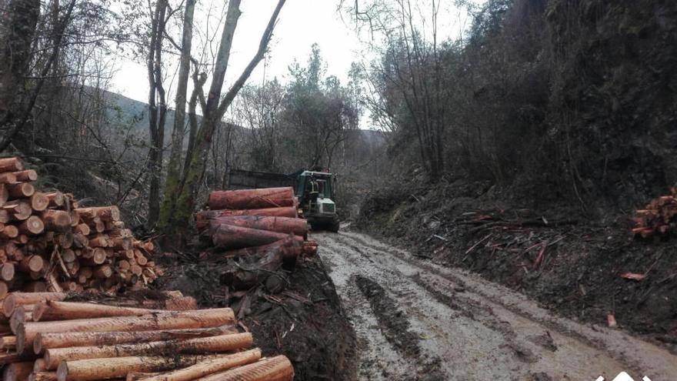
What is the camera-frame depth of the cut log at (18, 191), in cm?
526.6
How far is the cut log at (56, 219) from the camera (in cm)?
548.4
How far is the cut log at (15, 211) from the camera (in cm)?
520.3
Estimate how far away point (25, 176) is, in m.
5.34
